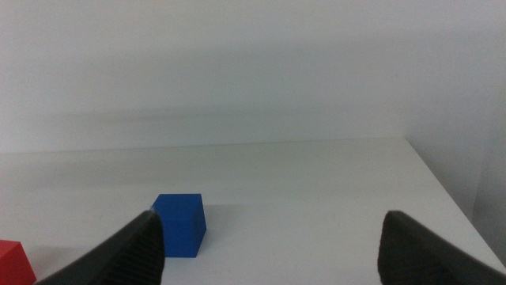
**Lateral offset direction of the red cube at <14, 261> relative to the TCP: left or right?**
left

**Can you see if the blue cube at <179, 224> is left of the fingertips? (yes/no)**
yes

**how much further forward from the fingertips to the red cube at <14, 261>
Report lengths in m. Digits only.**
0.180

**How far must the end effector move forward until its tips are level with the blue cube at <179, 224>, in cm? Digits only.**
22.0

